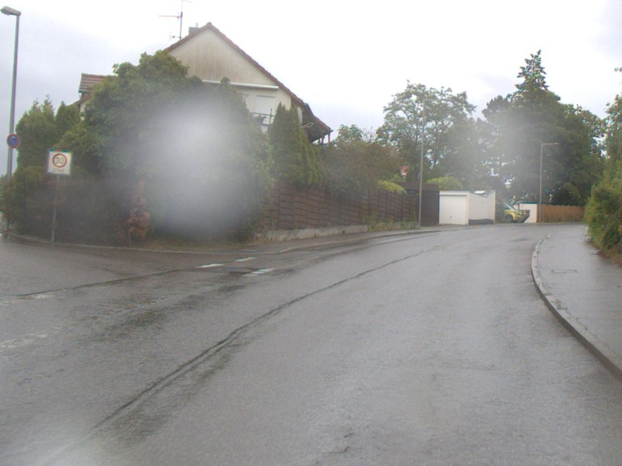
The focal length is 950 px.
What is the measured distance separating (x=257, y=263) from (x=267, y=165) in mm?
5913

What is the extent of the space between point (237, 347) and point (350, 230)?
1362 inches

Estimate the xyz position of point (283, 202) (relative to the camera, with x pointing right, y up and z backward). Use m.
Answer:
(-0.98, 1.07, -35.16)

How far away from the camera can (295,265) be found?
23.9 meters

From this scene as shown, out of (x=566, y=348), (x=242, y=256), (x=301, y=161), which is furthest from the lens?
(x=301, y=161)

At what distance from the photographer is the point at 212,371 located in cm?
905

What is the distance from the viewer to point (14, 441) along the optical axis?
6378mm

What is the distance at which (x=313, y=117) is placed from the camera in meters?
42.0

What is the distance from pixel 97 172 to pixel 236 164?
230 inches

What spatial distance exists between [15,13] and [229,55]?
1372 centimetres

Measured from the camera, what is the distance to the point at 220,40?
40.8m

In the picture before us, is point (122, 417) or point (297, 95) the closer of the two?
point (122, 417)

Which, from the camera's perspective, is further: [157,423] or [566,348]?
[566,348]

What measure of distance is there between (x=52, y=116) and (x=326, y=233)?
38.7 ft

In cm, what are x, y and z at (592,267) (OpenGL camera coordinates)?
(689, -81, -2283)

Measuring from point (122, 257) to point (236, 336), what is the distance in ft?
42.3

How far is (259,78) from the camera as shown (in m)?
41.1

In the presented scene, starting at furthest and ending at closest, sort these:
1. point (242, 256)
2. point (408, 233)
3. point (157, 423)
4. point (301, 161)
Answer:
point (408, 233) → point (301, 161) → point (242, 256) → point (157, 423)

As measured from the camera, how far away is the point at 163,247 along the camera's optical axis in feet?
89.7

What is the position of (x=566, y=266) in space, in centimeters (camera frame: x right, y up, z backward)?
(633, -81, -2317)

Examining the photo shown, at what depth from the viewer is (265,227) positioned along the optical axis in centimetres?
3296

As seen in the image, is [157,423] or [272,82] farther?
[272,82]

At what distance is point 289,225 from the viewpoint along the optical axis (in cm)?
3601
